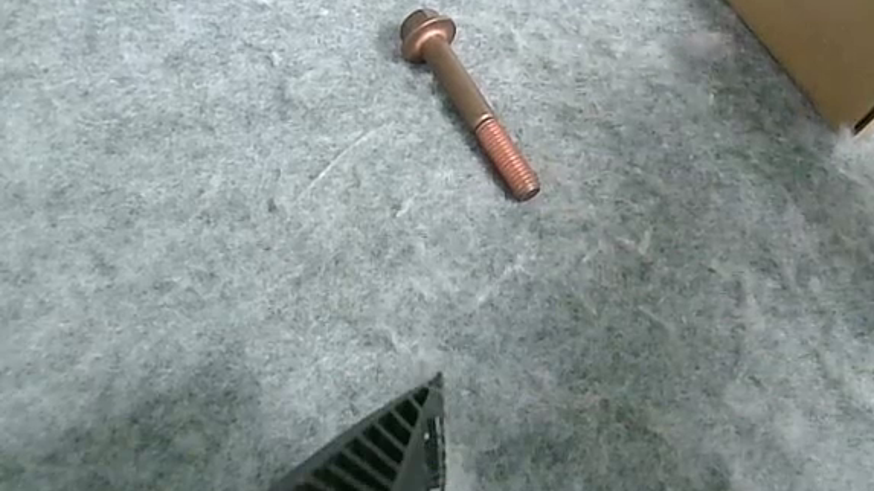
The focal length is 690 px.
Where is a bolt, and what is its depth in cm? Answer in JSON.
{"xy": [469, 105], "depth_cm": 23.2}
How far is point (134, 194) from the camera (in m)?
0.198
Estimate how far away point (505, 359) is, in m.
0.197
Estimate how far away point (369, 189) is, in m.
0.216
